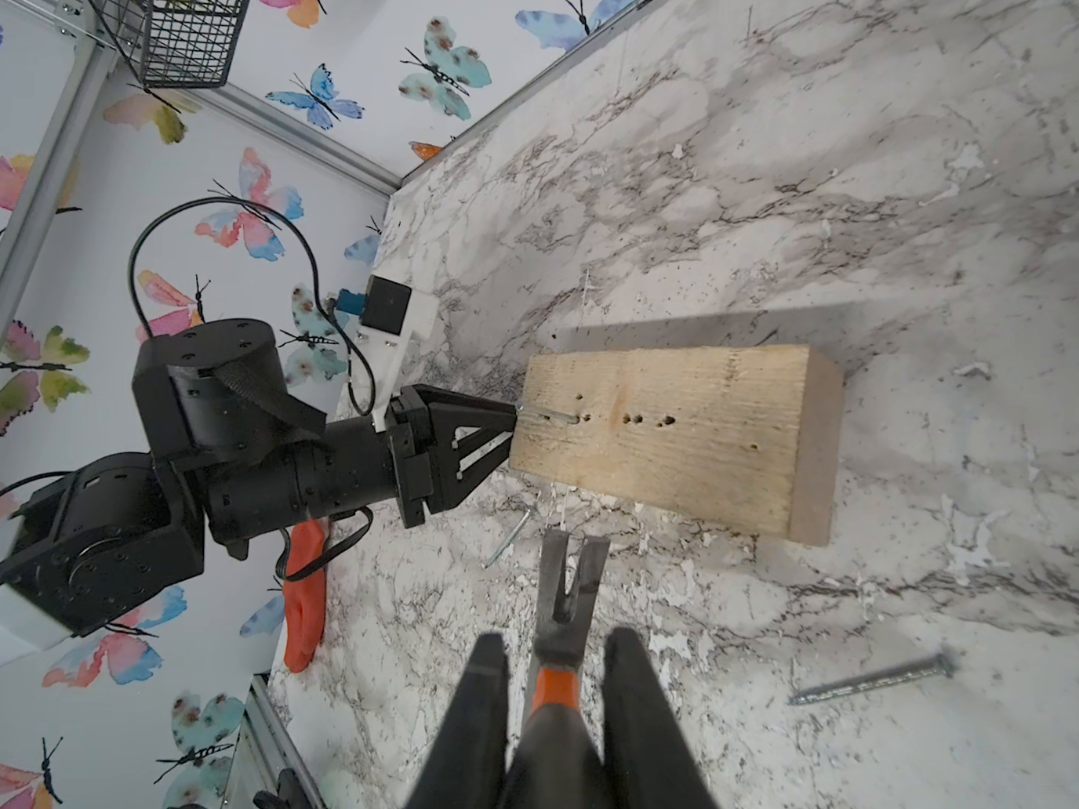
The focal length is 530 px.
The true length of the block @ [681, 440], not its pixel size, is 19 cm.
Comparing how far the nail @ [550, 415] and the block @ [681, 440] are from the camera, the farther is the nail.
